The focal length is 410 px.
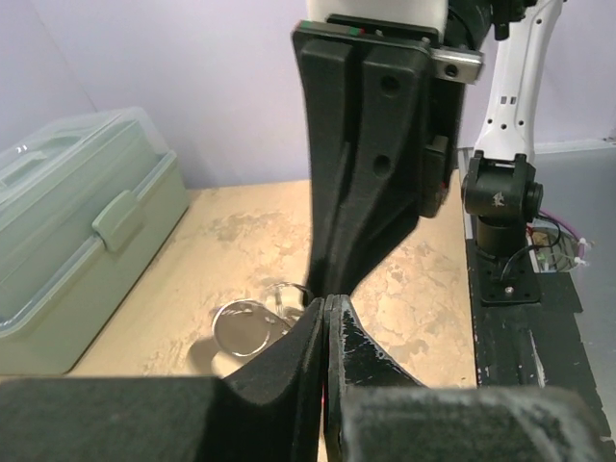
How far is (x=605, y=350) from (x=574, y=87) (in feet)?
1.531

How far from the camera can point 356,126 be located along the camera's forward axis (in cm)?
17.7

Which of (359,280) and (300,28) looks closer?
(300,28)

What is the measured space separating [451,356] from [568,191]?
1.173 ft

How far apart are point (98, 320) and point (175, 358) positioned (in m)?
0.151

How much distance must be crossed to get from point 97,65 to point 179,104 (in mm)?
166

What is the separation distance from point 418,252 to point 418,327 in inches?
5.45

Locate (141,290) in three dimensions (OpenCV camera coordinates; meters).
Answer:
(-0.261, 0.094, 0.687)

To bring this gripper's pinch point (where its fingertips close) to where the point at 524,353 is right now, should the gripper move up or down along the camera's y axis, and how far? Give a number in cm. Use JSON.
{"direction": "down", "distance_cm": 10.8}

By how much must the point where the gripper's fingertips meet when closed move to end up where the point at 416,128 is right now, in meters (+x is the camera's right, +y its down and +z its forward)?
(0.036, -0.068, 0.020)

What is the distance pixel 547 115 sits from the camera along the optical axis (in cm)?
68.9

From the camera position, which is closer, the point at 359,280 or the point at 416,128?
the point at 416,128

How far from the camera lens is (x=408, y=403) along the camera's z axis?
32 mm

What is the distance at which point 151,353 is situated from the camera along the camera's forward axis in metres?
0.573

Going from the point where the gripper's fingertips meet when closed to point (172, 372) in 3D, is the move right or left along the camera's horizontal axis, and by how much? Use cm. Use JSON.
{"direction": "left", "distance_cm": 17.7}

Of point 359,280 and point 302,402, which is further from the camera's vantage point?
point 359,280

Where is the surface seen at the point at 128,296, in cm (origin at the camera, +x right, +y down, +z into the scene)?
(-28.0, 10.4, 68.3)

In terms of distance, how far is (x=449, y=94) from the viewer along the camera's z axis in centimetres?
17.6

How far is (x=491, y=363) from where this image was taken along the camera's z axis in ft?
1.404

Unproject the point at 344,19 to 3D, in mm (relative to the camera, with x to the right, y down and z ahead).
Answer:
(15, -88, 171)

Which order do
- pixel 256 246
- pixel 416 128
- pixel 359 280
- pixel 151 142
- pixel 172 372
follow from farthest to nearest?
1. pixel 151 142
2. pixel 256 246
3. pixel 172 372
4. pixel 359 280
5. pixel 416 128

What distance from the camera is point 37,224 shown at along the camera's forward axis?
55.7cm

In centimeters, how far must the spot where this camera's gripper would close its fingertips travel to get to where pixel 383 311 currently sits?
39.7

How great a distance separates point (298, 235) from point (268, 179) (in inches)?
10.60

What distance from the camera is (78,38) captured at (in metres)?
0.825

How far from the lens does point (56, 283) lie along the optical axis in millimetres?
560

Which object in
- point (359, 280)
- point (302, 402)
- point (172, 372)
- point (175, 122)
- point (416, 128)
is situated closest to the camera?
point (302, 402)
